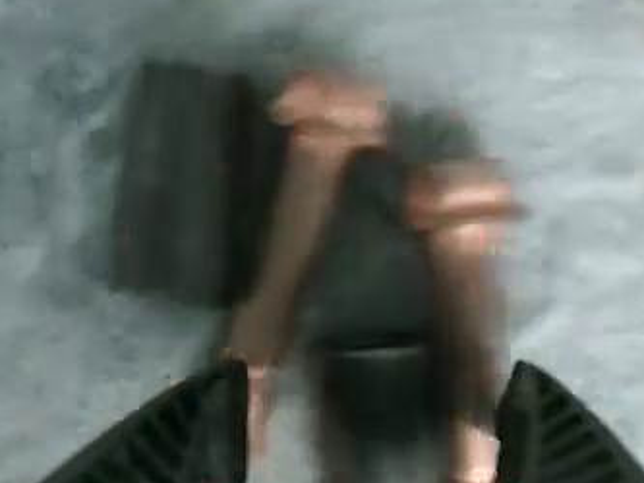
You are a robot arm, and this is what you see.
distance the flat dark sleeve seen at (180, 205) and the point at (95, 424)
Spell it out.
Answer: four centimetres
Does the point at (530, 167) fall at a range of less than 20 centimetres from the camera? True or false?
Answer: true
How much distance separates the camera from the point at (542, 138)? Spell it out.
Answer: thirteen centimetres
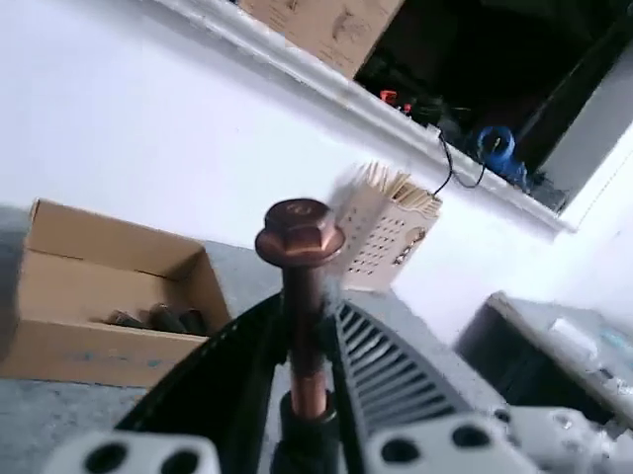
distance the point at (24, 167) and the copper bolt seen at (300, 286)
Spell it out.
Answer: forty-two centimetres
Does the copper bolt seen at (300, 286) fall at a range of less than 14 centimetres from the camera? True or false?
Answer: true
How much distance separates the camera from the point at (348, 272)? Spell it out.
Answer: seventy centimetres
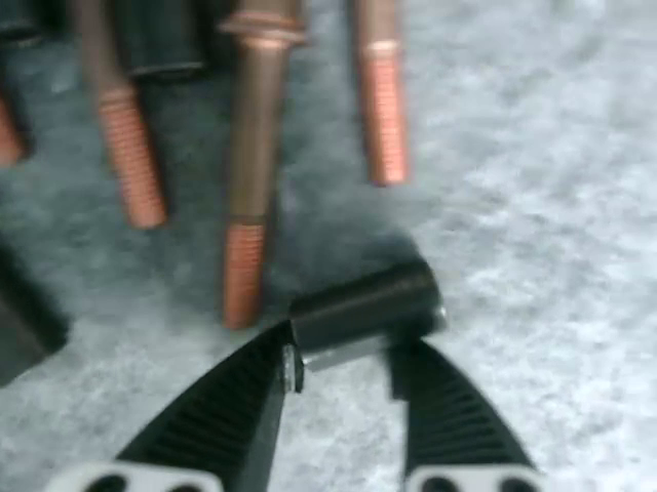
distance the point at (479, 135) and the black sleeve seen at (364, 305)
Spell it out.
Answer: five centimetres
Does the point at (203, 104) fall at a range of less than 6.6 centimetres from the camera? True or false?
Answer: false
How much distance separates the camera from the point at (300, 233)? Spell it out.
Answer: eleven centimetres
